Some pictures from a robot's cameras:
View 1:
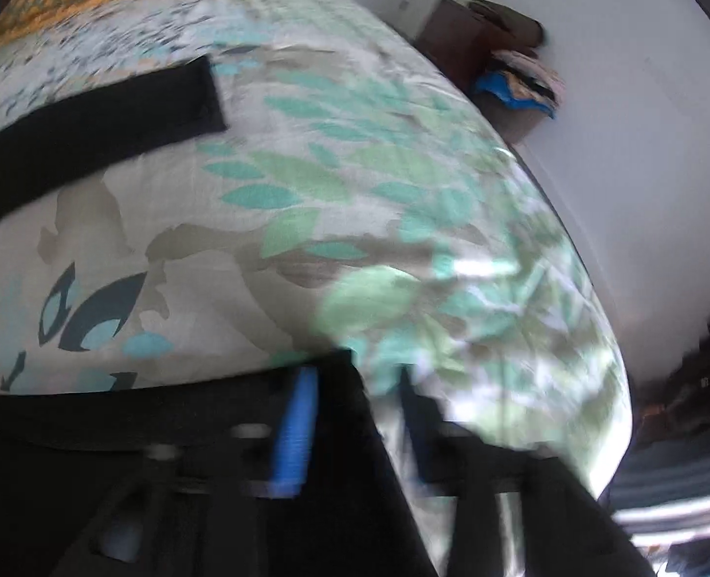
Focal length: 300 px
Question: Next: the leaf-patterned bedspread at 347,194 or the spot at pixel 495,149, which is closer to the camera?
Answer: The leaf-patterned bedspread at 347,194

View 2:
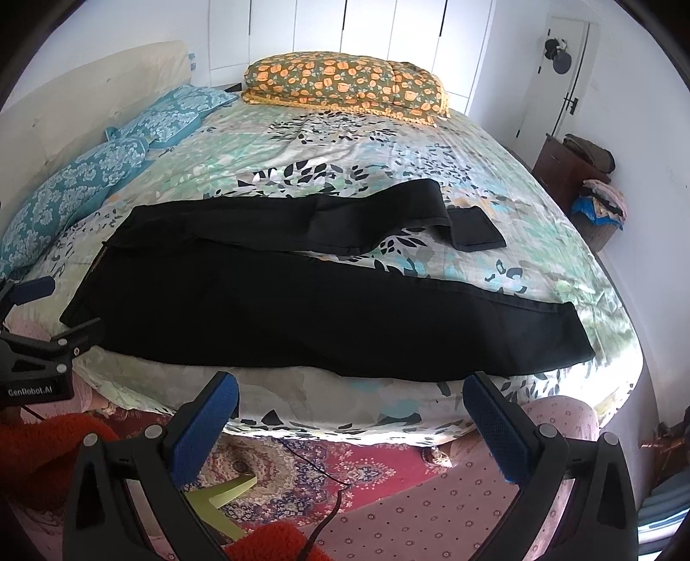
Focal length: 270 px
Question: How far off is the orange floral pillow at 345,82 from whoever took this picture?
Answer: 85.7 cm

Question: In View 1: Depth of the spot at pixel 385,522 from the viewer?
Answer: 9.4 cm

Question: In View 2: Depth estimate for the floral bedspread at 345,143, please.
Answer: 73.2 cm

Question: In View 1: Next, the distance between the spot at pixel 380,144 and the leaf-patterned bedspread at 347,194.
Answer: 7.3 cm

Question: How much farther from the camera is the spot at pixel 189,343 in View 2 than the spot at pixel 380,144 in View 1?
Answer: 6.6 cm

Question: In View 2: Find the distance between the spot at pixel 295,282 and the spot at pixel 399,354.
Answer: 16.9 cm

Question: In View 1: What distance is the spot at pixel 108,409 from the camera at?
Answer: 9.0 cm

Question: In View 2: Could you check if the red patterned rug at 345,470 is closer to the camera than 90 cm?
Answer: Yes

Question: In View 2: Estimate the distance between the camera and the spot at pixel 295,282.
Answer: 36.3 cm

